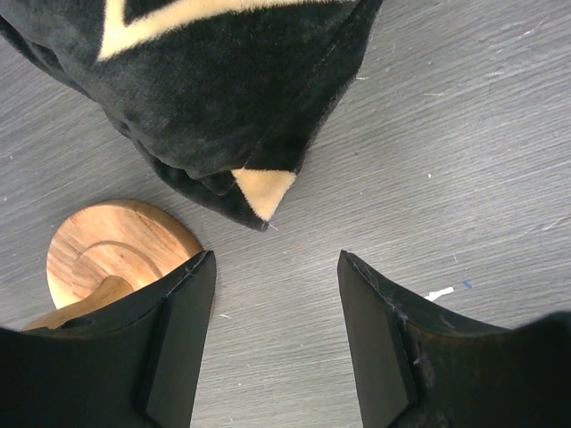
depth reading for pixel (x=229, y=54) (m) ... 0.17
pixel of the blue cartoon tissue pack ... No blue cartoon tissue pack in view
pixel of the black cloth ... (x=205, y=88)
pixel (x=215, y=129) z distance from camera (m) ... 0.20
